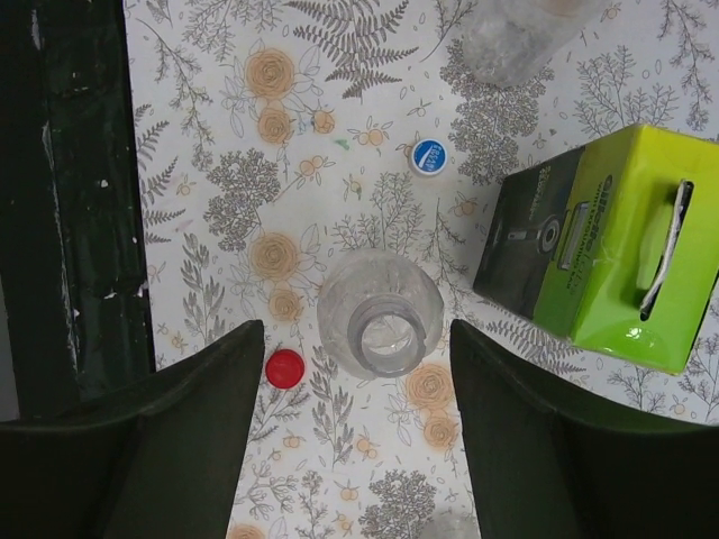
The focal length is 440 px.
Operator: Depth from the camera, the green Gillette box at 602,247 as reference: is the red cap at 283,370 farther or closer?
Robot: farther
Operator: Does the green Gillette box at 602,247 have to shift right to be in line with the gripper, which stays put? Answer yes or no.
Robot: no
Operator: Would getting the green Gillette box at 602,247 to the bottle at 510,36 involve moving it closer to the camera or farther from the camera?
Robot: farther
